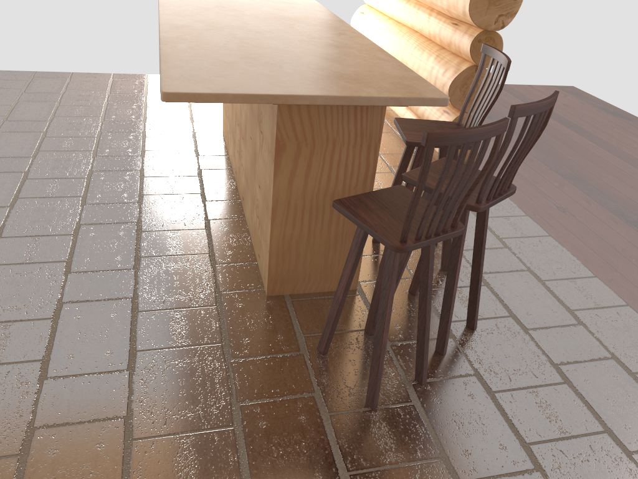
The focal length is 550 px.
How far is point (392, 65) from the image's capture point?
274cm

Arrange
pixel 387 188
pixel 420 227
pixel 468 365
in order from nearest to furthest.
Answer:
pixel 420 227 → pixel 387 188 → pixel 468 365

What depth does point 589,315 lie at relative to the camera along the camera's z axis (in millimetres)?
3243

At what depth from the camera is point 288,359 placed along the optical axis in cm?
270

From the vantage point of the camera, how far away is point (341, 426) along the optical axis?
2384 mm

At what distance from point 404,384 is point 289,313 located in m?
0.74

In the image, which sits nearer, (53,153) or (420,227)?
(420,227)

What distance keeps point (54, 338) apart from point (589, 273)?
322 centimetres

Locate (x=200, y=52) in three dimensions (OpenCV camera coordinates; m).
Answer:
(-0.56, -0.88, 2.61)

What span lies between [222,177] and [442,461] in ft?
9.22

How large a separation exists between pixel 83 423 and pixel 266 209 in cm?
135

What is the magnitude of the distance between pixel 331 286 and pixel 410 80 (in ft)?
4.09

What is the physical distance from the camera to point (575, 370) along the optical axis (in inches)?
111

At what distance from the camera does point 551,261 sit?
3.74 m

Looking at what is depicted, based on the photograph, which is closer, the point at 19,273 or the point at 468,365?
the point at 468,365

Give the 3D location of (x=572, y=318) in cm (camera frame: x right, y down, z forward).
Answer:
(147, 46, 321)

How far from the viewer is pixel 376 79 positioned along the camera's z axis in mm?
2494

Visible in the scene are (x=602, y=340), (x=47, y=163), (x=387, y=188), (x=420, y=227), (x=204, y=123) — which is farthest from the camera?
(x=204, y=123)

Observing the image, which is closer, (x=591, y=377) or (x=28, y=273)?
(x=591, y=377)

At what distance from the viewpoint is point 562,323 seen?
3.16 metres

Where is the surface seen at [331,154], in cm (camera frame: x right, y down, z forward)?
(6, -42, 274)

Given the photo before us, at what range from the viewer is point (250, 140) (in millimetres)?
3454

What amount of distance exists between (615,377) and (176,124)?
4.16 meters
